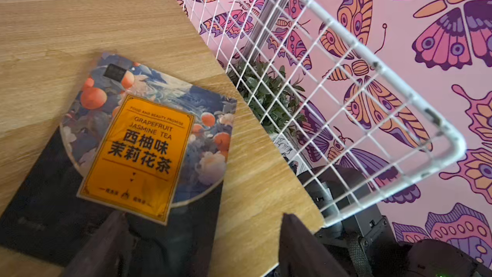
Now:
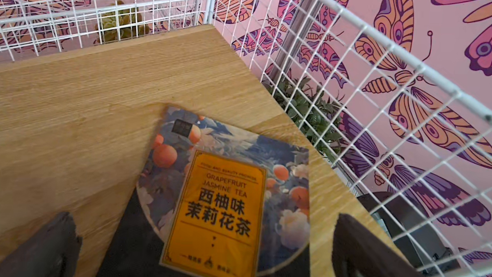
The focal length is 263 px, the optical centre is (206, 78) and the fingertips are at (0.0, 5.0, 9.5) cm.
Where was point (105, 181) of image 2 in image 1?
[31, 118]
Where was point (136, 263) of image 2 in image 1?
[52, 194]
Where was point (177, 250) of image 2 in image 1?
[96, 184]
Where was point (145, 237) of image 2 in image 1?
[64, 171]
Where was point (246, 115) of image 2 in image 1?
[187, 72]
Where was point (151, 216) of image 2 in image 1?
[73, 153]
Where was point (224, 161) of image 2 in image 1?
[154, 107]
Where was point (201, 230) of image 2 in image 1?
[122, 167]
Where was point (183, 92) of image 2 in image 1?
[127, 45]
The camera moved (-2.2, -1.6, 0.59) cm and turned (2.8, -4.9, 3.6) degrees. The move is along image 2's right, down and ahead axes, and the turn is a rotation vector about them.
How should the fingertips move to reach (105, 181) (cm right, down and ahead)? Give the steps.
In image 1: (31, 118)
Lens distortion: small
Corrected for the turn = (31, 118) rotated by (-2.8, 4.9, -3.6) degrees = (63, 139)
Parallax in x = 63 - 105 = -42 px
Pixels from centre = 63 - 206 = -143 px
Depth = (focal length * move right - pixels from centre * move ahead) / parallax = (263 * (-2.2) - (-143) * 0.59) / (-42) = (-578.6 - (-84.37)) / (-42) = -494.23 / (-42) = 11.8 cm
Right of the camera ~ -4.5 cm
Down from the camera ~ 4.3 cm
Offset = (right, down, depth) - fingertips = (-4.5, 4.3, 11.8) - (0.0, 5.0, 9.5) = (-4.5, -0.7, 2.3) cm
Would the fingertips close on that exact spot? no
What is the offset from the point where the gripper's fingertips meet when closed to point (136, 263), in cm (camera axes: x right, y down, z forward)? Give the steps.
In image 1: (52, 194)
Lens distortion: small, but non-square pixels can throw off triangulation
Depth ~ 9.9 cm
Right of the camera ~ -2.6 cm
Down from the camera ~ 6.5 cm
Offset = (right, down, depth) - fingertips = (-2.6, 6.5, 9.9) - (0.0, 5.0, 9.5) = (-2.6, 1.5, 0.4) cm
Would the fingertips close on that exact spot? maybe
